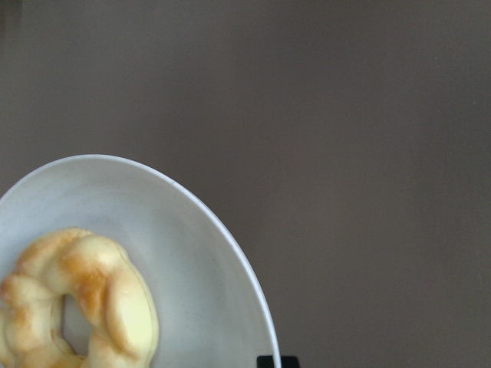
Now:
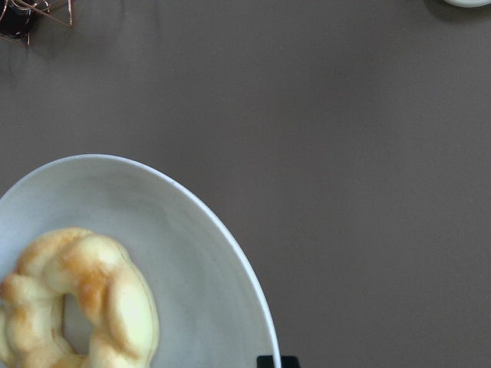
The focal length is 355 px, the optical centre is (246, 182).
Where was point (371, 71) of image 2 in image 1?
out of view
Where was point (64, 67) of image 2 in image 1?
out of view
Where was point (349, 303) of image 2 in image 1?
[306, 200]
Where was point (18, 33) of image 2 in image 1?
out of view
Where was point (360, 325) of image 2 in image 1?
[312, 220]
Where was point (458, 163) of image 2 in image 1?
[425, 75]
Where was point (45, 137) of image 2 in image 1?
[79, 42]
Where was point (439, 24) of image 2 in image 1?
out of view
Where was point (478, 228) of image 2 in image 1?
[432, 137]
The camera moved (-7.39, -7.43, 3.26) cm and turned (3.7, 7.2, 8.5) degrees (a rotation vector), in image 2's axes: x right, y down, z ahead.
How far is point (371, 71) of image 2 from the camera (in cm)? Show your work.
Same point in image 1: out of view, so can't triangulate
Depth ≈ 31.9 cm
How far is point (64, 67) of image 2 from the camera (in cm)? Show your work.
Same point in image 1: out of view, so can't triangulate
Depth ≈ 47.5 cm
